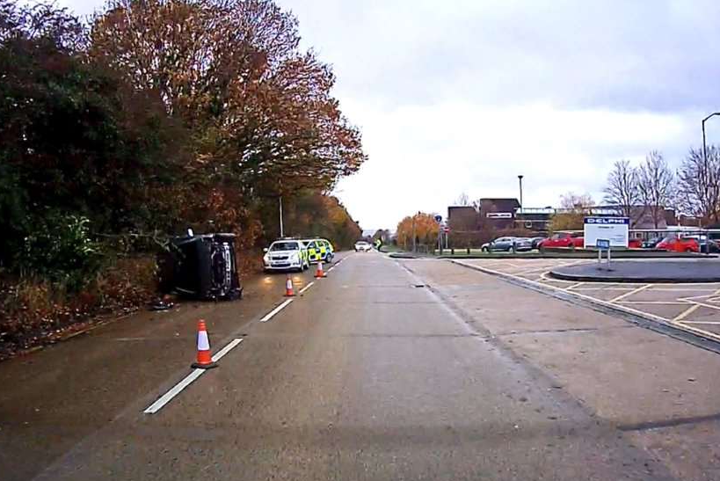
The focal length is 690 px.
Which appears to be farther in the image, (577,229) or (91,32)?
(577,229)

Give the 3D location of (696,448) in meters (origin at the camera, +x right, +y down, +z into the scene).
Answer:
(2.63, 1.63, 5.32)

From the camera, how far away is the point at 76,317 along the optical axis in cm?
1425

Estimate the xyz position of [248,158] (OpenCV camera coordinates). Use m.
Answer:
(-4.94, -3.63, 30.85)

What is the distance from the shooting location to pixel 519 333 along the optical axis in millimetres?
11839

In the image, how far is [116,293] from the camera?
650 inches

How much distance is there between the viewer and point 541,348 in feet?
33.6

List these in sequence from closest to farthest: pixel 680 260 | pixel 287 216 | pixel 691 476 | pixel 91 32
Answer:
1. pixel 691 476
2. pixel 91 32
3. pixel 680 260
4. pixel 287 216

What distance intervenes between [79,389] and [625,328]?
900cm

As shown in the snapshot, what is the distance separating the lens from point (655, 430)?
19.2 ft

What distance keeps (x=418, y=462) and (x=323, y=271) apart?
1133 inches

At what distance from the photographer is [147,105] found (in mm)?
18527

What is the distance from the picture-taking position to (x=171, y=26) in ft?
88.2

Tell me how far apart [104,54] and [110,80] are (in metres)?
3.18

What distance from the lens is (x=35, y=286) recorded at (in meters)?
13.1

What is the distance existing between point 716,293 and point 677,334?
779 centimetres

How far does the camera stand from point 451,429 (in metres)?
5.94

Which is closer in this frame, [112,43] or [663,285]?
[663,285]

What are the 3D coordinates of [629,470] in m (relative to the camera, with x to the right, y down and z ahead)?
(1.91, 1.63, 4.85)

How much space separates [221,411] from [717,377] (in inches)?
224

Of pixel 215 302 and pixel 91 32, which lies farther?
pixel 91 32

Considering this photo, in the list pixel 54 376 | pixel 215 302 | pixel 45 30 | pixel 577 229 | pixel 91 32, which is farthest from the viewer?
pixel 577 229

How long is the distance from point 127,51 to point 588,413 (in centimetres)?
2421
